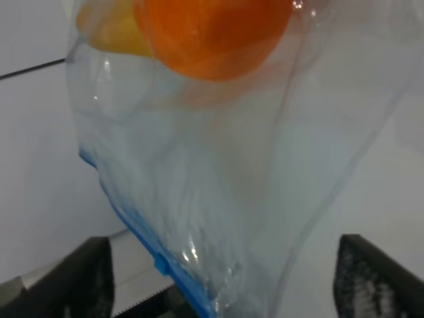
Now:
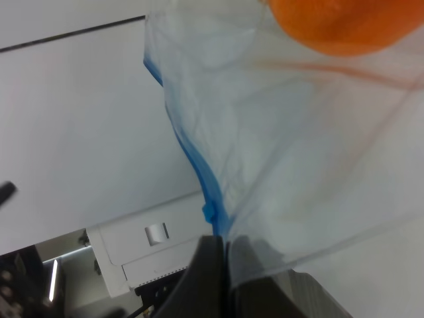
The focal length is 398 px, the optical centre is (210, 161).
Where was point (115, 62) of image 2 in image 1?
[35, 107]
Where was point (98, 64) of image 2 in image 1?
[17, 110]
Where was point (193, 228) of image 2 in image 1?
[134, 264]
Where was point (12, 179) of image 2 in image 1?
out of view
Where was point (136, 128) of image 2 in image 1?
[63, 170]
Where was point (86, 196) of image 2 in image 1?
[14, 244]
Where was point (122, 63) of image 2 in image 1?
[43, 107]
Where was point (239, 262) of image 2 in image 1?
on the gripper
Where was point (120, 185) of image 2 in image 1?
[49, 228]
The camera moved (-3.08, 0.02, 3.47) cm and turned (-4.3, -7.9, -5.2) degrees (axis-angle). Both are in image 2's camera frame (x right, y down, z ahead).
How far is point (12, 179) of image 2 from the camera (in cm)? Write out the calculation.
In image 1: out of view, so can't triangulate
Depth ≈ 74.2 cm
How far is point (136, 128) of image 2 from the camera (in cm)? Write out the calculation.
In image 1: (63, 170)
Lens distortion: small
Corrected for the turn = (63, 170) rotated by (4.3, 7.9, 5.2) degrees = (124, 130)
Parallax in x = 124 − 136 = -12 px
Pixels from centre = 124 − 210 = -86 px
Depth = (focal length × move right − pixels from centre × move ahead) ÷ parallax = (398 × (-3.08) − (-86) × 3.47) ÷ (-12) = (-1225.84 − (-298.42)) ÷ (-12) = -927.42 ÷ (-12) = 77.3 cm
